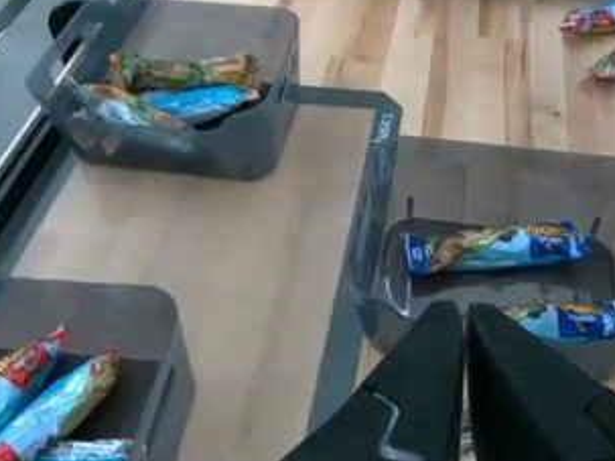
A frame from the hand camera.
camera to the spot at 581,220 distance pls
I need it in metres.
0.470
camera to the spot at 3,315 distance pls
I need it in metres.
0.454
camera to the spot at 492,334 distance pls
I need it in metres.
0.089
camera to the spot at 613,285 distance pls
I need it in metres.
0.449
